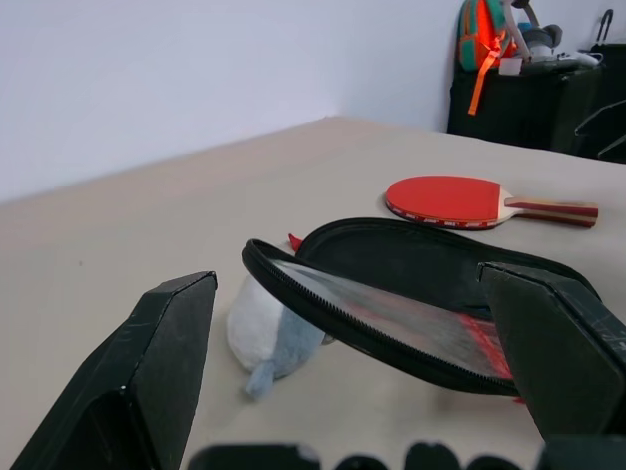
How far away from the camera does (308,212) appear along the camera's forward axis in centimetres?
47.7

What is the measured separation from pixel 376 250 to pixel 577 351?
0.33 metres

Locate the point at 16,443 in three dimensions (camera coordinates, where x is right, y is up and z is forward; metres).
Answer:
(-0.171, -0.120, 0.219)

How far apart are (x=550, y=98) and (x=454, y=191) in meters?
0.69

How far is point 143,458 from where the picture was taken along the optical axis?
0.06 meters

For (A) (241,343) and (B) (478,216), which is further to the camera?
(B) (478,216)

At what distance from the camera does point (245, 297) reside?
0.818 ft

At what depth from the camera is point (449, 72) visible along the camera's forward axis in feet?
3.80

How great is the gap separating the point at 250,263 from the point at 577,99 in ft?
3.79

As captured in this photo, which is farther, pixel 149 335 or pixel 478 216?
pixel 478 216

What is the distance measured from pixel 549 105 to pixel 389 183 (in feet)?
2.25

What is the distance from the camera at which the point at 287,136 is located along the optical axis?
0.78 meters

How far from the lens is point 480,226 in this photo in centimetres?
42.1

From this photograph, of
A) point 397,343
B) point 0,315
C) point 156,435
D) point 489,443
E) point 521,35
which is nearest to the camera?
point 156,435

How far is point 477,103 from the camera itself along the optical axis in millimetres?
1084

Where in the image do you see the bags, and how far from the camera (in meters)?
[486, 34], 1.007 meters

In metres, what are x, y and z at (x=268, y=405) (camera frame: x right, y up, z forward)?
(-0.027, -0.104, 0.236)

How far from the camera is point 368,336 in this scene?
0.458 ft
